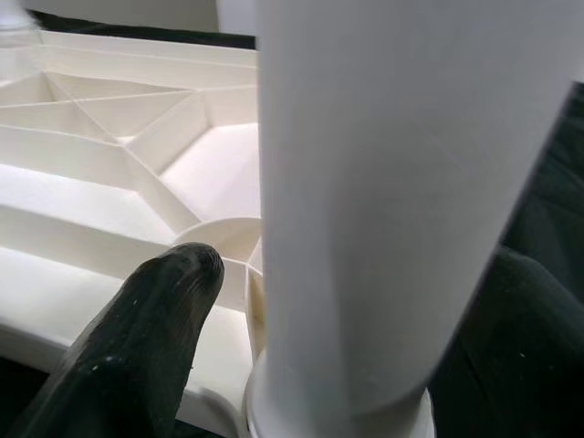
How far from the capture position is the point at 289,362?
0.069 m

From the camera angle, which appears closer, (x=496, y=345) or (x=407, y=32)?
(x=407, y=32)

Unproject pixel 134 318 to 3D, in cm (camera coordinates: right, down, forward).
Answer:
(-2.7, 1.8, 6.2)

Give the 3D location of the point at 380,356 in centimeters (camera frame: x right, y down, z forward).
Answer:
(1.5, 2.4, 6.2)

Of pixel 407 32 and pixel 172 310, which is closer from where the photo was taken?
pixel 407 32

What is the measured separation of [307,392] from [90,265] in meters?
0.133

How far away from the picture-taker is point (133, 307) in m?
0.064

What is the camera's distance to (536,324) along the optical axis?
0.064 m

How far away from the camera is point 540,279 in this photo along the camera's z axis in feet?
0.239

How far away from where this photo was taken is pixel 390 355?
62 mm

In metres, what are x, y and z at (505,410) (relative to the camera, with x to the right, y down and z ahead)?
(0.038, 0.035, 0.065)

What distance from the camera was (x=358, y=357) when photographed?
0.062m

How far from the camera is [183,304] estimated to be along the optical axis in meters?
0.072

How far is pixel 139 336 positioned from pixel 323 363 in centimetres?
3.2

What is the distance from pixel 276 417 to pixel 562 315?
58mm

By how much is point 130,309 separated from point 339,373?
0.038 meters

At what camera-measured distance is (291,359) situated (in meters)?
0.068

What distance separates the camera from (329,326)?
61 mm

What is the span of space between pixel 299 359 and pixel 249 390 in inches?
1.31

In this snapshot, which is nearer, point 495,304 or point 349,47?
point 349,47

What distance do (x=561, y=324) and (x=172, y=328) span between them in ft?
0.223
